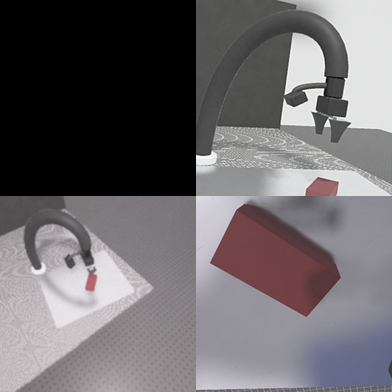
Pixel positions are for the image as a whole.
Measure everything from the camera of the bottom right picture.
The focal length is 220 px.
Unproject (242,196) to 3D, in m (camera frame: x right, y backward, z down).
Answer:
(-0.046, -0.198, -0.088)

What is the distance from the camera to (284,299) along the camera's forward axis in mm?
216

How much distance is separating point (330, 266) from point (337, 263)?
0.023m

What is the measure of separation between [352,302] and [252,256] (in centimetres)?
12.7

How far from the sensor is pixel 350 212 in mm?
204

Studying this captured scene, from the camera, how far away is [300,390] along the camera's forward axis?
13.32 inches

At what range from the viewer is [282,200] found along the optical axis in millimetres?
200

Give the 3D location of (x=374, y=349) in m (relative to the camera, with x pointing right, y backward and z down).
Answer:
(0.106, -0.291, 0.073)

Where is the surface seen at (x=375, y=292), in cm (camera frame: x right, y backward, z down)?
(9.1, -24.7, -0.2)

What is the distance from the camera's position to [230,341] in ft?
0.945

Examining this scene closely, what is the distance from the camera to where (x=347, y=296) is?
0.250 metres

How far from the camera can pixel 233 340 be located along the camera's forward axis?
11.29 inches

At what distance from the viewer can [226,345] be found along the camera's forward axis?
11.50 inches

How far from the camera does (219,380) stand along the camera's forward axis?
1.079 feet
